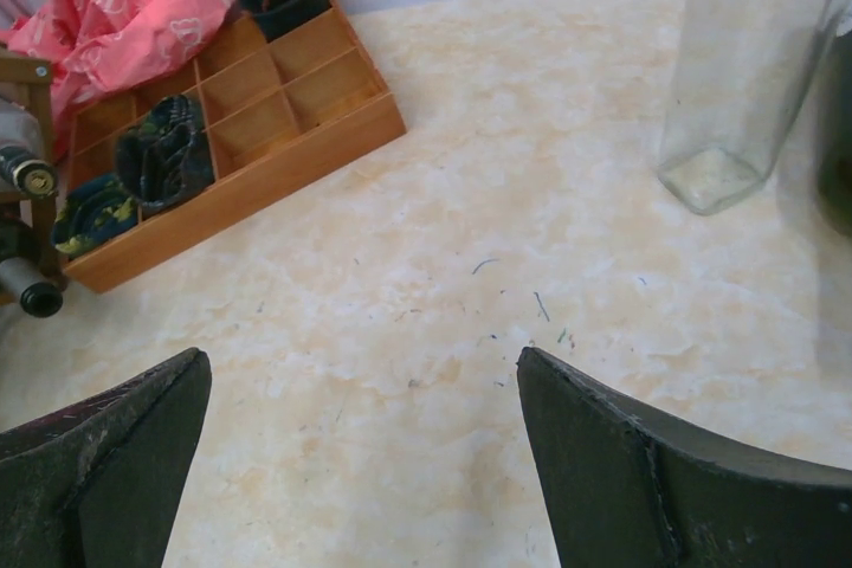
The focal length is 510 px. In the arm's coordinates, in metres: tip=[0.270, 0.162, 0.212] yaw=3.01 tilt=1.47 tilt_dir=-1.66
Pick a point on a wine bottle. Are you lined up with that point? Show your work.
Wine bottle: pixel (849, 129)
Where the gripper would land if lowered vertically: (481, 497)
Offset right in the picture ≈ 0.235 m
Offset up in the picture ≈ 0.164 m
Picture right, in the arm's axes = (cos(yaw), sin(yaw)) = (cos(3.01), sin(3.01)) = (-0.991, 0.131)
Picture up, in the arm's axes = (-sin(yaw), cos(yaw)) = (-0.131, -0.991)
Move = offset right × picture right + offset up × picture up = 0.235 × (-0.991, 0.131) + 0.164 × (-0.131, -0.991) = (-0.254, -0.132) m
Target = tip + move = (0.270, 0.162) + (-0.254, -0.132) = (0.016, 0.030) m
Length of the move = √((-0.254)² + (-0.132)²) = 0.286 m
Lined up (within 0.02 m)? 0.286 ≥ 0.02, so no
